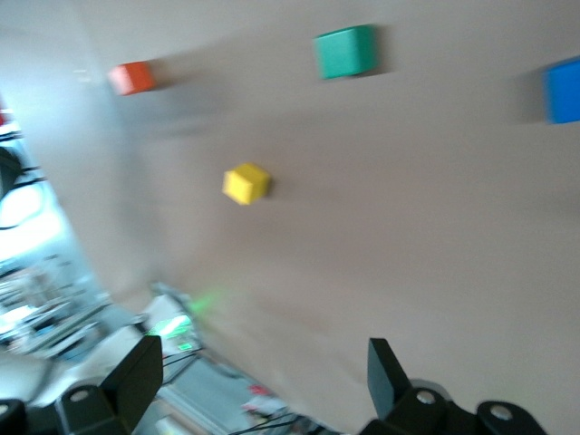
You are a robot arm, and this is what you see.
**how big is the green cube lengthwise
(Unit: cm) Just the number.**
7

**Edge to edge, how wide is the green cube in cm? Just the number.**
5

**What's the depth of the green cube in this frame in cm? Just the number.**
39

